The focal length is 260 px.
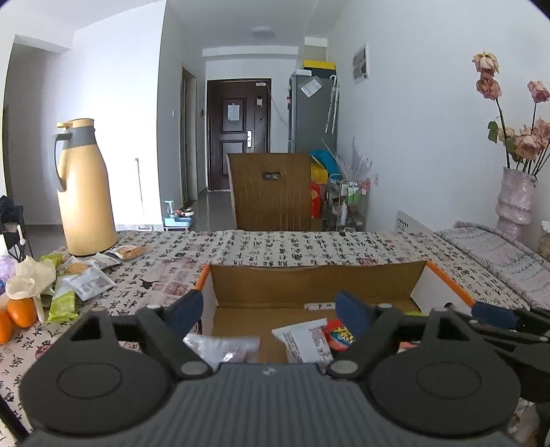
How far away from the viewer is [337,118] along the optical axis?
8.977 ft

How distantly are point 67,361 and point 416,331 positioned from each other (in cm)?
11.8

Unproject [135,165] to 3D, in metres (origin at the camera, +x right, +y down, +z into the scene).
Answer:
(-1.430, -0.683, 2.409)

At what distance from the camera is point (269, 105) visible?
13.900 ft

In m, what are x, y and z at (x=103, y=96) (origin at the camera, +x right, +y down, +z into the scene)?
(-1.839, -1.470, 2.108)

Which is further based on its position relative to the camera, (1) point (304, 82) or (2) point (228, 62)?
(2) point (228, 62)

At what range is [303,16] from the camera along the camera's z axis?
2.404 meters

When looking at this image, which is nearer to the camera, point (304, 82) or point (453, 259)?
point (453, 259)

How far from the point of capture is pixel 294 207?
117.9 cm

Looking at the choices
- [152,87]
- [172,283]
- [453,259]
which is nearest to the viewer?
[172,283]

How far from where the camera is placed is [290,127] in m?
2.918

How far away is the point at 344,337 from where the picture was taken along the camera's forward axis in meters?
0.251

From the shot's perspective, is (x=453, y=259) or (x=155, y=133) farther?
(x=155, y=133)

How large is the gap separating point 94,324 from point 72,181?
0.512 meters

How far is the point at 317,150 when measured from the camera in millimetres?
2867

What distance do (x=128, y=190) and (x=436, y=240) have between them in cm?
279.3

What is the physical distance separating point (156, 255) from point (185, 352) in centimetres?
48.2

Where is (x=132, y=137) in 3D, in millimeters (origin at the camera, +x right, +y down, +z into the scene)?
(-1452, -980, 2301)

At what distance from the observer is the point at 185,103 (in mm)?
3379

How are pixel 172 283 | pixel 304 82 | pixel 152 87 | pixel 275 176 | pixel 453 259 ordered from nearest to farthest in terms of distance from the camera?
pixel 172 283, pixel 453 259, pixel 275 176, pixel 152 87, pixel 304 82

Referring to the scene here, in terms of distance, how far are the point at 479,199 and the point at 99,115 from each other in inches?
129.02

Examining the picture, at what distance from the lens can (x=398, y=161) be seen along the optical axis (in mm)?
1465

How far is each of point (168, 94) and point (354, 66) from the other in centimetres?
203.2
